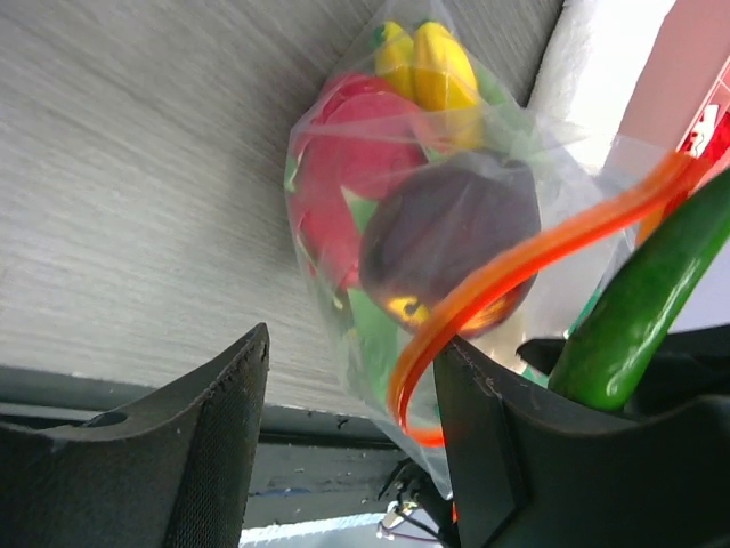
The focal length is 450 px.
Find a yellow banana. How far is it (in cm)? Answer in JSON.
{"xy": [439, 69], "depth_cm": 23.9}
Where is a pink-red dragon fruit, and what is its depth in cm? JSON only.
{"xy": [355, 137], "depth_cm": 22.9}
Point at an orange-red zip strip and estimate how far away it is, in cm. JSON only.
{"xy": [536, 257], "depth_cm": 13.7}
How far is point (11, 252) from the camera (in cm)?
21.6
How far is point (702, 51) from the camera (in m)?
0.409
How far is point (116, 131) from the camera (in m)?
0.218
